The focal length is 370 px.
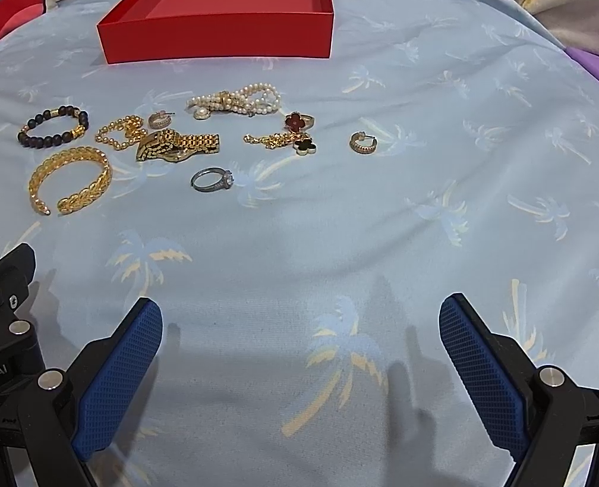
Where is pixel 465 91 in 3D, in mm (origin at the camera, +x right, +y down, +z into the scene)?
(157, -138, 299)

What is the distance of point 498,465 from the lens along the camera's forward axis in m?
0.109

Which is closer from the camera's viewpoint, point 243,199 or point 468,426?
point 468,426

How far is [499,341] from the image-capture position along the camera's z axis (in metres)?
0.085

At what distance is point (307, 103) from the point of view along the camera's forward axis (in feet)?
0.880

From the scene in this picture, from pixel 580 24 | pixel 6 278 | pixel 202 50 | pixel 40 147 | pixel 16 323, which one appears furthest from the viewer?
pixel 580 24

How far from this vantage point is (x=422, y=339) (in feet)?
0.481

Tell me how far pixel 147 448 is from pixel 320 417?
0.066 metres

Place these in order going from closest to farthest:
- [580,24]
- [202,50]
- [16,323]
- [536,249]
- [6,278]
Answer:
[16,323], [6,278], [536,249], [202,50], [580,24]

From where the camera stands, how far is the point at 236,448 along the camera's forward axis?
117 millimetres

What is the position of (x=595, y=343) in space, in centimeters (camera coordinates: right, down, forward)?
(15.0, 5.7, 13.9)

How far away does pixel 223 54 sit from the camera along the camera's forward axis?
320 mm

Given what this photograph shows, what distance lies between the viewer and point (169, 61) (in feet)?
1.049

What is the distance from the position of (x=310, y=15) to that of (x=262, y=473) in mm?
336

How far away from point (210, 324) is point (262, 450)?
0.186 ft

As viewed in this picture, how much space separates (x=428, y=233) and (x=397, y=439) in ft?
0.348

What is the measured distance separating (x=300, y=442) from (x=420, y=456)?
45 millimetres

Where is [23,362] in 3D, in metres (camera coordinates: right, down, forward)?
(-0.082, 0.038, 0.084)

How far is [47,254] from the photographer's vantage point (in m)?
0.164

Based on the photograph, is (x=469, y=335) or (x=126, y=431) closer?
(x=469, y=335)

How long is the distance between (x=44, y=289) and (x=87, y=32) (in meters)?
0.448

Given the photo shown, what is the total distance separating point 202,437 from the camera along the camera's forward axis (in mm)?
119

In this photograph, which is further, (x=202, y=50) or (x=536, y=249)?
(x=202, y=50)
